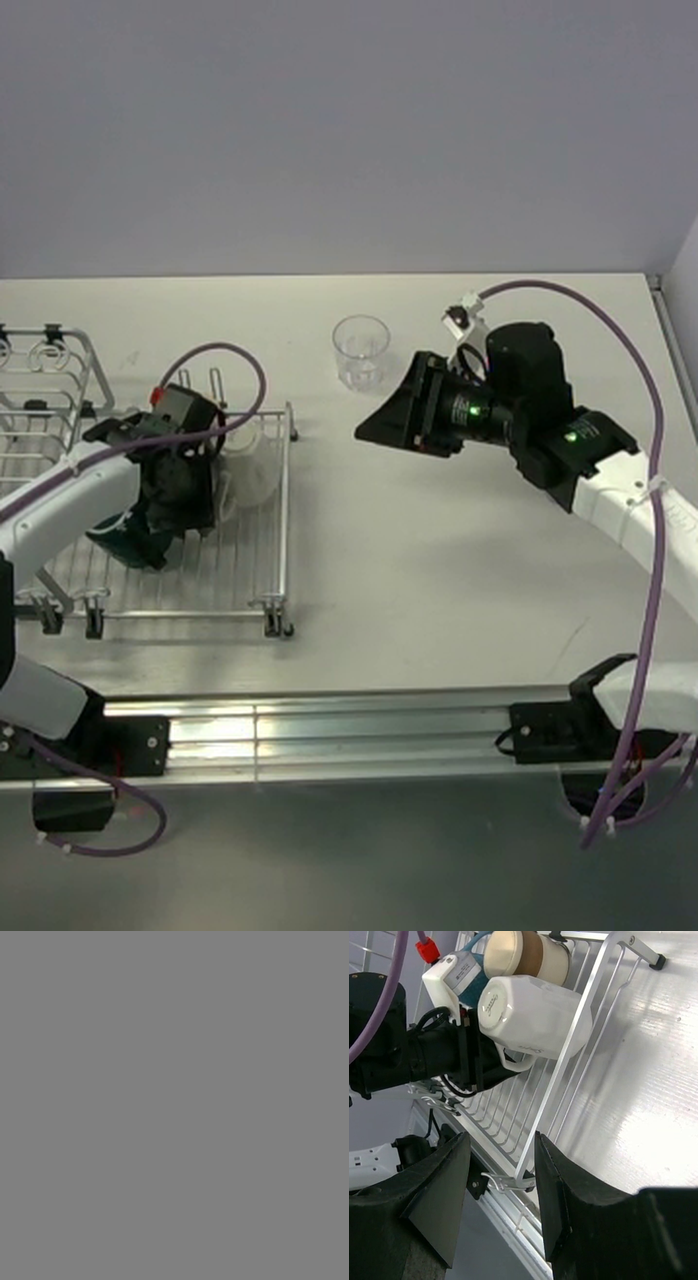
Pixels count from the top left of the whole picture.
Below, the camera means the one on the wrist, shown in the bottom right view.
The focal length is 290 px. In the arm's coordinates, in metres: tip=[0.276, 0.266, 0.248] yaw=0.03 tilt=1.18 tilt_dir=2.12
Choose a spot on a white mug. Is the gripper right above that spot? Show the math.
White mug: at (534, 1014)
Where the gripper would land: (679, 1129)
Offset right in the image ≈ -0.074 m
Offset up in the image ≈ 0.110 m
Image right, in the arm's axes = (cos(yaw), sin(yaw)) = (cos(0.03), sin(0.03)) = (1.000, 0.030)
Image up, in the arm's axes = (-sin(yaw), cos(yaw)) = (-0.030, 1.000)
Move = offset right × image right + offset up × image up = -0.074 × (1.000, 0.030) + 0.110 × (-0.030, 1.000) = (-0.077, 0.108) m
Target = tip + move = (0.276, 0.266) + (-0.077, 0.108) = (0.199, 0.374) m
Length of the move = √((-0.077)² + 0.108²) = 0.133 m
Lined up (within 0.02 m)? 0.133 ≥ 0.02, so no
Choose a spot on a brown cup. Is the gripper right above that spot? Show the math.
Brown cup: at (527, 953)
Where the gripper would land: (679, 1129)
Offset right in the image ≈ -0.102 m
Offset up in the image ≈ 0.191 m
Image right, in the arm's axes = (cos(yaw), sin(yaw)) = (cos(0.03), sin(0.03)) = (1.000, 0.030)
Image up, in the arm's axes = (-sin(yaw), cos(yaw)) = (-0.030, 1.000)
Move = offset right × image right + offset up × image up = -0.102 × (1.000, 0.030) + 0.191 × (-0.030, 1.000) = (-0.108, 0.188) m
Target = tip + move = (0.276, 0.266) + (-0.108, 0.188) = (0.168, 0.454) m
Length of the move = √((-0.108)² + 0.188²) = 0.217 m
Lined up (within 0.02 m)? 0.217 ≥ 0.02, so no
